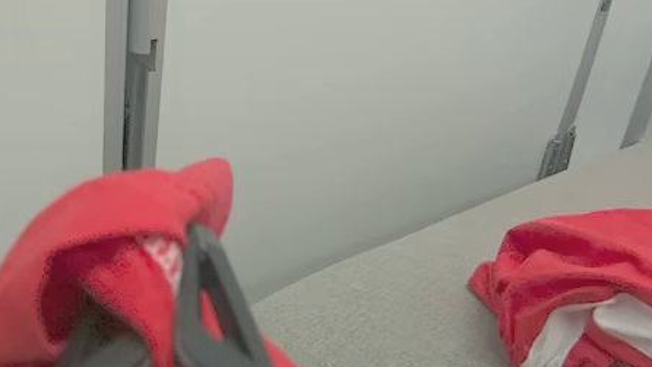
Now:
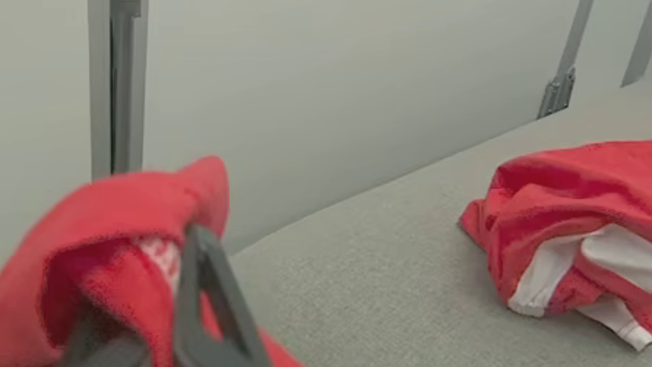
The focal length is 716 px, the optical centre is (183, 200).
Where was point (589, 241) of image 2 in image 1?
[601, 310]
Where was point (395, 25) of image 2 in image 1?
[401, 83]
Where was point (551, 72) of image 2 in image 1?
[552, 130]
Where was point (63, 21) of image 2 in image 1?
[81, 74]
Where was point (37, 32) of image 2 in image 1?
[55, 85]
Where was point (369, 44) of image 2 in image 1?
[376, 101]
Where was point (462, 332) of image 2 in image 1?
out of view
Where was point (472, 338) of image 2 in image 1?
out of view
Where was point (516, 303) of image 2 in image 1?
out of view
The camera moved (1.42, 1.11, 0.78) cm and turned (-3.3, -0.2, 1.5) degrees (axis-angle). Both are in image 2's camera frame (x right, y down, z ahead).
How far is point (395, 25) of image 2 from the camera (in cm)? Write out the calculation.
Match in image 1: (401, 83)
Lens distortion: small
With the camera's turn undone = (401, 83) rotated by (3.3, 0.2, -1.5) degrees = (403, 34)
Parallax in y = 34 - 25 = 9 px, too small to triangulate
Depth by eye ≈ 103.3 cm
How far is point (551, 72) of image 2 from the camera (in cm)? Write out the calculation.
Match in image 1: (552, 130)
Lens distortion: small
With the camera's turn undone = (552, 130) rotated by (3.3, 0.2, -1.5) degrees = (556, 78)
Parallax in y = 78 - 72 = 6 px, too small to triangulate
Depth by eye ≈ 143.1 cm
